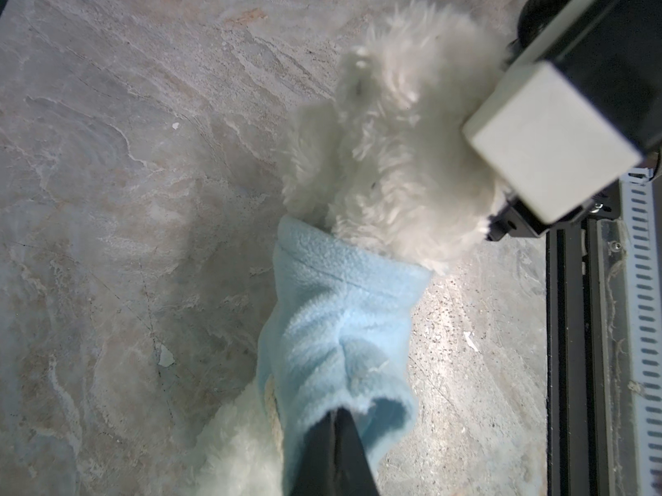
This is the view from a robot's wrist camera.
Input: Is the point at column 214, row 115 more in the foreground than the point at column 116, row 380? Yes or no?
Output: no
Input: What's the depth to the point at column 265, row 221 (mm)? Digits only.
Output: 316
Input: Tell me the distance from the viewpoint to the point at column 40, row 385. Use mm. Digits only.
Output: 268
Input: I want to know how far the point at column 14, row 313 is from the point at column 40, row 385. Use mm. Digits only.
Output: 75
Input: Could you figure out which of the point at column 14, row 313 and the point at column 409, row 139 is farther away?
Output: point at column 14, row 313
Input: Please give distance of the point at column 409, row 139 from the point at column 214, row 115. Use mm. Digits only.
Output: 321
